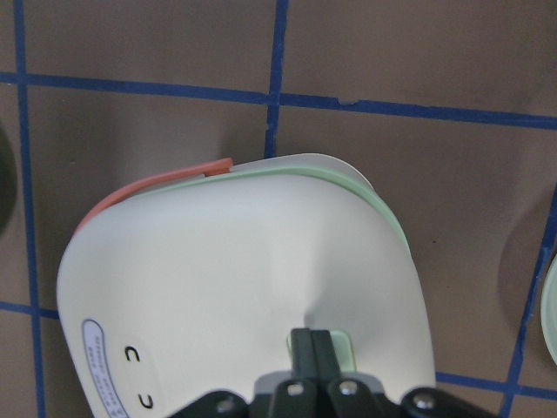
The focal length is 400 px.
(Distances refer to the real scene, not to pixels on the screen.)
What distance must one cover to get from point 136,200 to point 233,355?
0.093 metres

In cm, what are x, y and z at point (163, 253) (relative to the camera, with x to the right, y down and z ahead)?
(-5.8, 2.3, 19.5)

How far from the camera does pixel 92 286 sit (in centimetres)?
21.0

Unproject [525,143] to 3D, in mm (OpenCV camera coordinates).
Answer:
(194, -51, 322)

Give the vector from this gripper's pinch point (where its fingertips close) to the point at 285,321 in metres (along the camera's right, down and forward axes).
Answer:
(-0.010, -0.008, 0.023)

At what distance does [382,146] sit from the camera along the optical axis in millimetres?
339

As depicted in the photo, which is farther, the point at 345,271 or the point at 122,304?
the point at 122,304

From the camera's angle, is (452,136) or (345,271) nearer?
(345,271)

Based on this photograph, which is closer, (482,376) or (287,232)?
(287,232)

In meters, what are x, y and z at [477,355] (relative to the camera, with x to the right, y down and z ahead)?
(0.177, 0.136, 0.366)

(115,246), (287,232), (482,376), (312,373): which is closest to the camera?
(312,373)

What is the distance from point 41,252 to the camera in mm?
417

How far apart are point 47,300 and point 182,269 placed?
32.1 centimetres

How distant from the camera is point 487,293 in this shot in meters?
0.352

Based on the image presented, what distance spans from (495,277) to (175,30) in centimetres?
34.8

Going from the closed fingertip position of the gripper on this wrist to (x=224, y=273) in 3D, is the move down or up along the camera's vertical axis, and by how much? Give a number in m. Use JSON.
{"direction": "up", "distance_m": 0.029}

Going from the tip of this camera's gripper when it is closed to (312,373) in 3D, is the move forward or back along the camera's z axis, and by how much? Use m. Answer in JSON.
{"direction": "back", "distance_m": 0.035}

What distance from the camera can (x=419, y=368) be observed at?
0.186 metres

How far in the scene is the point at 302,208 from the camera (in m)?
0.179

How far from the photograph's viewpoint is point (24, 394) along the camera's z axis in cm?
46.4

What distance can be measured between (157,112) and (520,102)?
0.304 metres

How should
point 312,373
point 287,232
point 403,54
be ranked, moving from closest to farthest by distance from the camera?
point 312,373 < point 287,232 < point 403,54

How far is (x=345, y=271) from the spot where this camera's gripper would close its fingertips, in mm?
40

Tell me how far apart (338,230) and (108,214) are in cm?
11.9

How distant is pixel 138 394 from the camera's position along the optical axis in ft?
0.712

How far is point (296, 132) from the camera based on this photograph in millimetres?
347

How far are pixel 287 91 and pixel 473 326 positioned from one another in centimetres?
26.6
